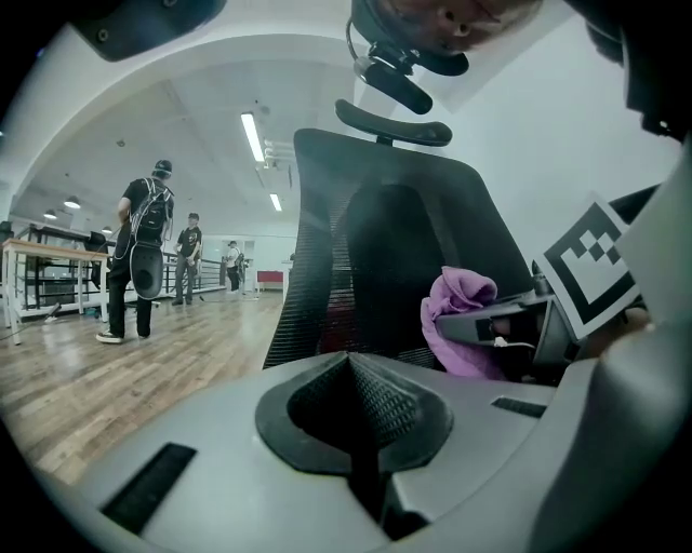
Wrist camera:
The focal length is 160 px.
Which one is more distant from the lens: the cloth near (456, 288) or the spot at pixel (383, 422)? Looks like the cloth near (456, 288).
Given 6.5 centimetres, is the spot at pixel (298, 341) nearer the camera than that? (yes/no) no
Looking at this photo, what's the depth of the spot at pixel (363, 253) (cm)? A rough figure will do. Maybe 20 centimetres.
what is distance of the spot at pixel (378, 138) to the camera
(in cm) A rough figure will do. Approximately 35 centimetres.
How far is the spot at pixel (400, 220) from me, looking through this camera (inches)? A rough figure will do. That's 9 inches.
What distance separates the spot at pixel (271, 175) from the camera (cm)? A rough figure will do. Somewhere near 321 centimetres.
